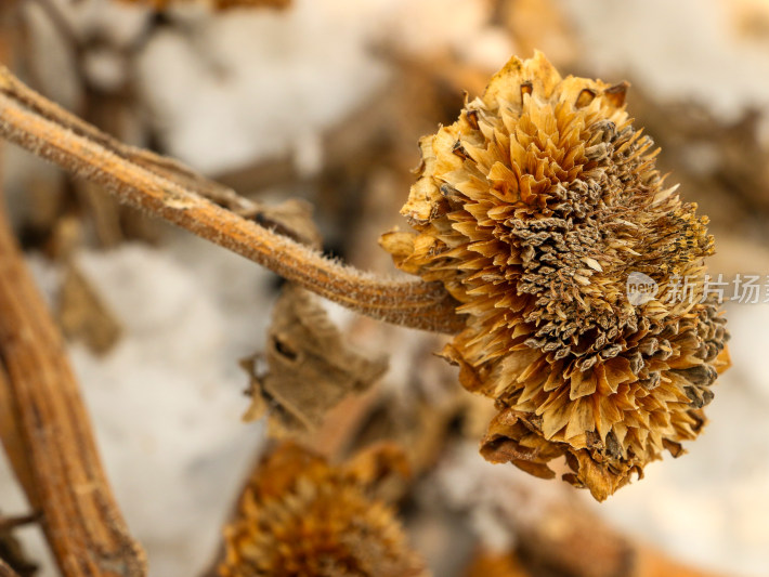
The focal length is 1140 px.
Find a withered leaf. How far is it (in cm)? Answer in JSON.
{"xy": [305, 366], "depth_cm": 17.8}
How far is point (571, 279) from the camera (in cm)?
15.0
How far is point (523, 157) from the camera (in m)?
0.150
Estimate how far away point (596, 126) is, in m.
0.154
